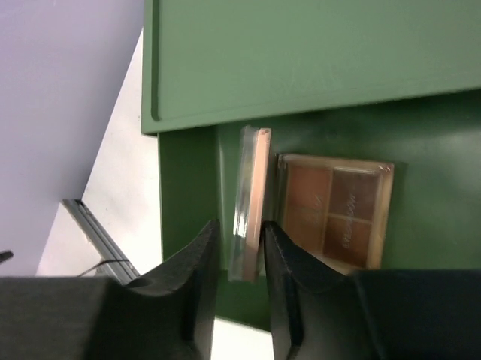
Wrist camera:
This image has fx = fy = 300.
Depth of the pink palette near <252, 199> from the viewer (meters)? 0.126
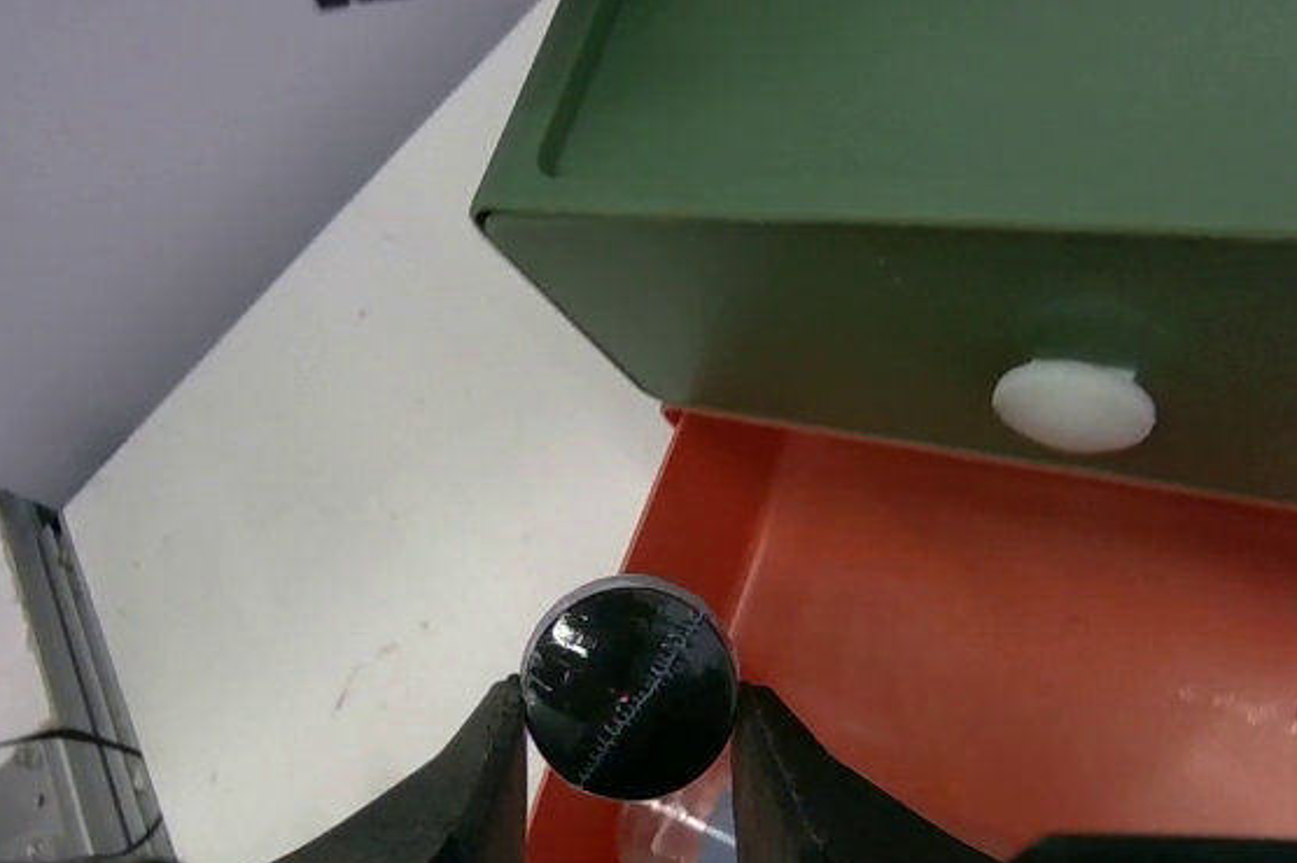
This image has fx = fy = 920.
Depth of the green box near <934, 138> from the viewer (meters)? 0.116
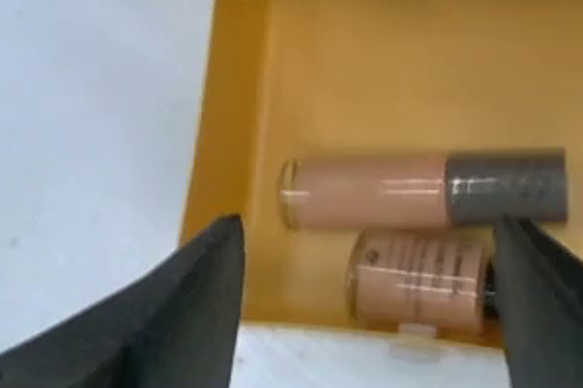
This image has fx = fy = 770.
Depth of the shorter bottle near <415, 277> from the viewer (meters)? 0.292
